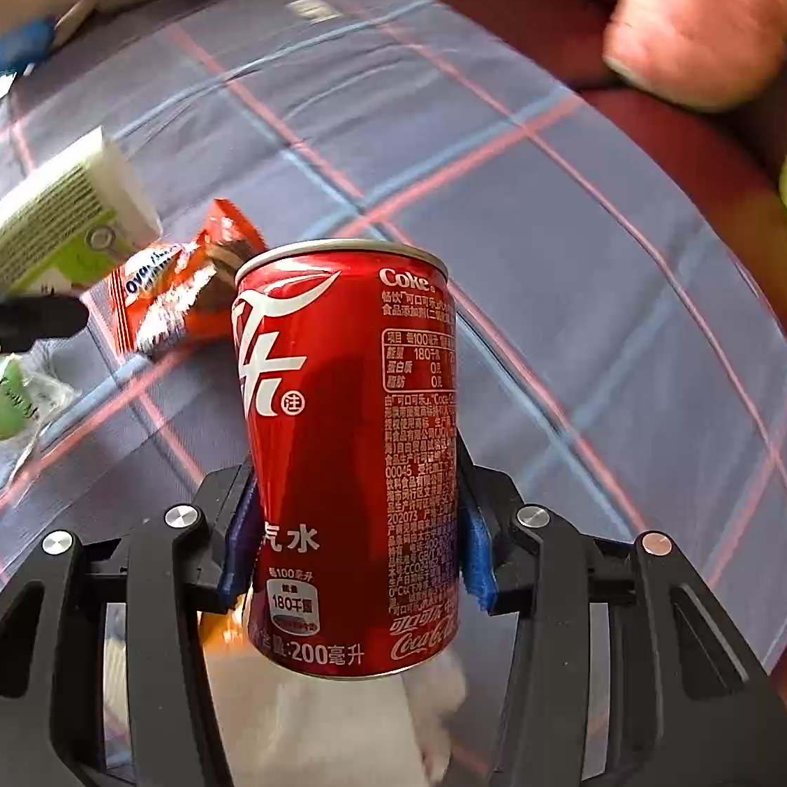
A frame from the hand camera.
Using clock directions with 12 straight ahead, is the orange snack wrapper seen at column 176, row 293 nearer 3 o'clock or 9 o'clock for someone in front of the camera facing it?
3 o'clock
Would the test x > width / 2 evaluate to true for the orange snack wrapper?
no
